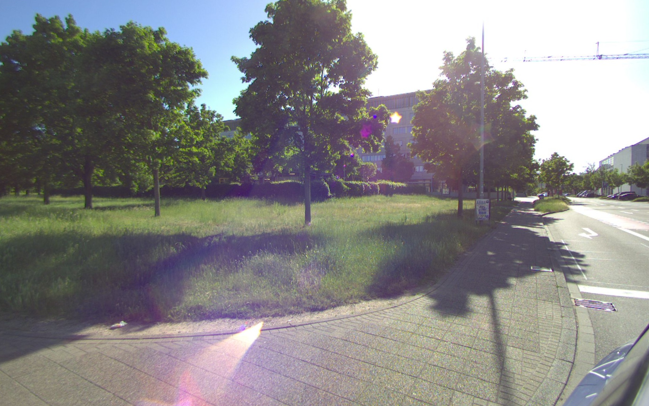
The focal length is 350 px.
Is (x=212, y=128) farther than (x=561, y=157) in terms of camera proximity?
No

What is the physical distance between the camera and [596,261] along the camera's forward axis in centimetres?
822

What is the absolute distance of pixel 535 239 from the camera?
35.8ft

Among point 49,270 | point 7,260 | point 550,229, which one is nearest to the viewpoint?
point 49,270

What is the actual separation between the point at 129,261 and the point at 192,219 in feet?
38.9

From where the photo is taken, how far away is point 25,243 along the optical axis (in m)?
6.87

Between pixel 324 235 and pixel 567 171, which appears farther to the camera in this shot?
pixel 567 171

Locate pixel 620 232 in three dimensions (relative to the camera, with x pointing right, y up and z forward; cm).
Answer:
(1153, -111, 1375)

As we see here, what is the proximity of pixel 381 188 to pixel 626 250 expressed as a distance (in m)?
42.3

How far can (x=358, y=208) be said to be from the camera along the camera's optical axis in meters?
26.1

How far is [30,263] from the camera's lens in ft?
19.6

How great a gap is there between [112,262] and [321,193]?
3130cm

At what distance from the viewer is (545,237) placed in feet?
38.0

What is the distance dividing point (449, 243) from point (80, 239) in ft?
28.1

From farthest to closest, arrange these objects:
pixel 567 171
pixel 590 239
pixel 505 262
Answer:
pixel 567 171
pixel 590 239
pixel 505 262

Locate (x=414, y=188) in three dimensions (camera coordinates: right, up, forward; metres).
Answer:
(16.19, 2.46, 63.19)

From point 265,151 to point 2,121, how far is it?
20500 mm

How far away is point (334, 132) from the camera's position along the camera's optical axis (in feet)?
41.7

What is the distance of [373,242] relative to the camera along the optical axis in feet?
27.4

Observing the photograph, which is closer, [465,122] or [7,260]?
[7,260]

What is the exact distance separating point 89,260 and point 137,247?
1045mm

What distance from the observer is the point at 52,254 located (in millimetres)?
6155

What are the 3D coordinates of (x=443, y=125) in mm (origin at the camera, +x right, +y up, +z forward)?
(5669, 3574, 16678)
